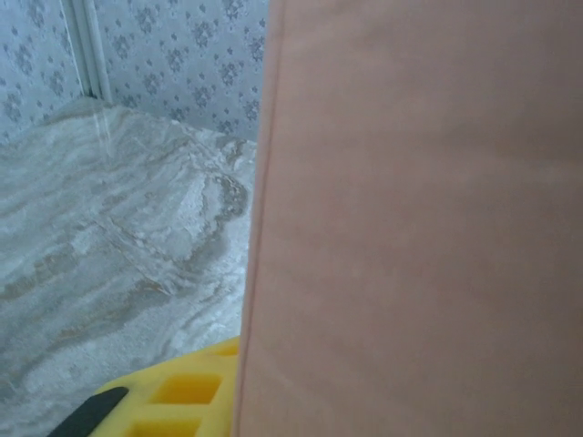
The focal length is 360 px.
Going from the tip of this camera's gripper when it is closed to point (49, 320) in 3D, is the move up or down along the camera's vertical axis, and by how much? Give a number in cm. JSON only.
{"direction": "down", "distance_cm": 8.2}

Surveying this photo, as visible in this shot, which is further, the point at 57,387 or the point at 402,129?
the point at 57,387

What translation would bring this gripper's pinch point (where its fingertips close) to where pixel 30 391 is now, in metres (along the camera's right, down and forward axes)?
(-0.265, 0.137, 0.259)

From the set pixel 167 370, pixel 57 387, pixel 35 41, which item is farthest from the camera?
pixel 35 41

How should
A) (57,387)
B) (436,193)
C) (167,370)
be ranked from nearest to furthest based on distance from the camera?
(436,193) < (167,370) < (57,387)

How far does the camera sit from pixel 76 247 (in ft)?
1.582

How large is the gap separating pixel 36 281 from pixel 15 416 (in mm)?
158

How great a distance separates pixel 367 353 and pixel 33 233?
57.4 centimetres

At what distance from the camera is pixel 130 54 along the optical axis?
0.745 m

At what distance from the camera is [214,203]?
1.943 ft

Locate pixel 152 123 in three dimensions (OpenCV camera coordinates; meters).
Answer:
(-0.294, -0.196, 0.729)

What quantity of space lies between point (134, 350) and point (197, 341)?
69 mm

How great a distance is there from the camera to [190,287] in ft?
1.547

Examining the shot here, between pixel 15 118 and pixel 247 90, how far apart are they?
424mm

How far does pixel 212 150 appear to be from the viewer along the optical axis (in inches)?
27.50

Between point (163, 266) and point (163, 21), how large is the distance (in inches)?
19.53

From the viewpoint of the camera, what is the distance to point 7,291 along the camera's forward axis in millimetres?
421

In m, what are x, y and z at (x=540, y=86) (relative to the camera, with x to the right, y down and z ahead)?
(0.027, -0.015, 0.039)

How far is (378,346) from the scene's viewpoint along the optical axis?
0.152ft

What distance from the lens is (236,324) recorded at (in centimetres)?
44.6

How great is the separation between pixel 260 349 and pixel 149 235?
1.672 feet

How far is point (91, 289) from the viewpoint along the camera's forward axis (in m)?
0.442

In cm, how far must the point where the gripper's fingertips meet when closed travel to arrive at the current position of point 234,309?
38.4

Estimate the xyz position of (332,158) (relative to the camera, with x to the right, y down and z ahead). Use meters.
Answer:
(0.005, -0.008, 0.050)

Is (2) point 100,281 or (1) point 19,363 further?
(2) point 100,281

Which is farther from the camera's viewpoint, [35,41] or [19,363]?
[35,41]

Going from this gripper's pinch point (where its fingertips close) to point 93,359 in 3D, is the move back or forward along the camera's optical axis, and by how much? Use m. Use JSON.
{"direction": "forward", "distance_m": 0.292}
